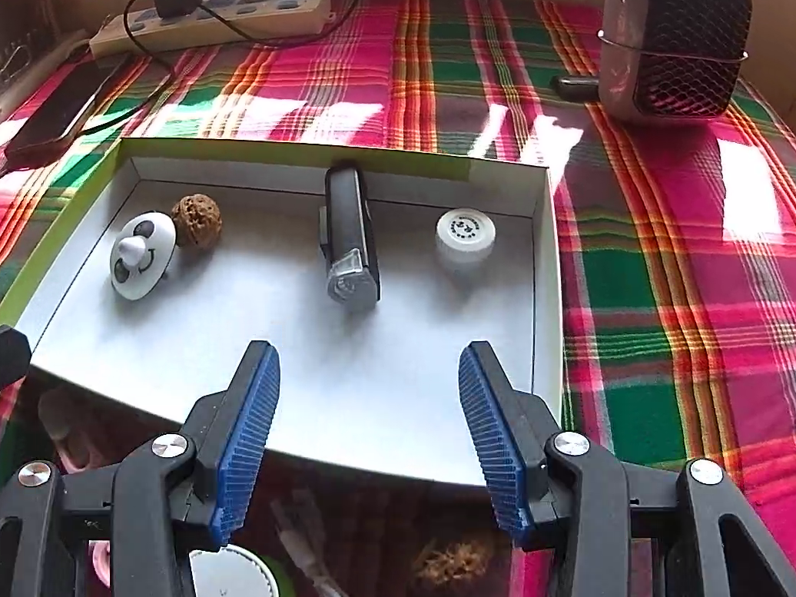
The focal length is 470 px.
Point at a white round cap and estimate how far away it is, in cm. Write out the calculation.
Pixel: (466, 233)
Endpoints: (436, 240), (495, 240)
Size in pixels = 495 - 436 = 59 px
True size: about 2.6 cm
Distance from the camera = focal length * true size / size in pixels = 470 * 2.6 / 59 = 20.7 cm
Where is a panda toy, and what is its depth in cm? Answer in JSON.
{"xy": [142, 253], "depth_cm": 20.8}
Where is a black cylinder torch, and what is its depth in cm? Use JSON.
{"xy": [349, 243], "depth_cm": 19.7}
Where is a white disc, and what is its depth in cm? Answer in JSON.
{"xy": [230, 591], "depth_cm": 10.7}
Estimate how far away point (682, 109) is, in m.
0.26
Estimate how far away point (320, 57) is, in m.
0.37
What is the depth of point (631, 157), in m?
0.27
